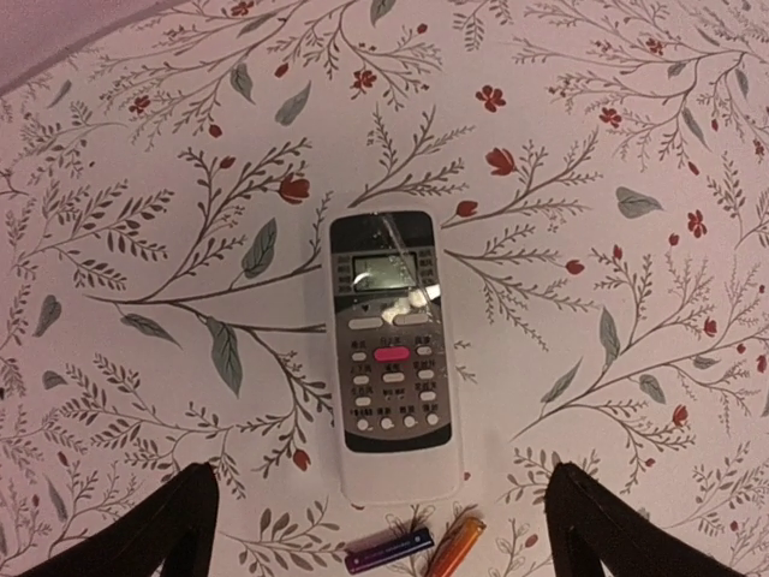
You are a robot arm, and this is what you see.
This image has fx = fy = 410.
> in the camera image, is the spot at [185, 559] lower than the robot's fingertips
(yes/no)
Yes.
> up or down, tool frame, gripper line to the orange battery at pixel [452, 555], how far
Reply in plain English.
That's 3.8 in down, gripper frame.
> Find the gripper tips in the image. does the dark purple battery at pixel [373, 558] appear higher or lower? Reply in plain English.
In the image, the dark purple battery at pixel [373, 558] appears lower than the gripper tips.
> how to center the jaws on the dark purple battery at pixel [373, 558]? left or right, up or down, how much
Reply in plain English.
That's 0.2 in left and 3.9 in down.
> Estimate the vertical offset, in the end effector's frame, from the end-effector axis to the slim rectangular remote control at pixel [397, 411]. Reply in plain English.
You'd move 1.2 in down.
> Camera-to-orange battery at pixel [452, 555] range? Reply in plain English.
The depth is 6.4 in.
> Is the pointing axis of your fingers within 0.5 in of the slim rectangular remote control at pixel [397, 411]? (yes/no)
No
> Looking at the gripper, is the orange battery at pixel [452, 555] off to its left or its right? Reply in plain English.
Pretty sure it's right.
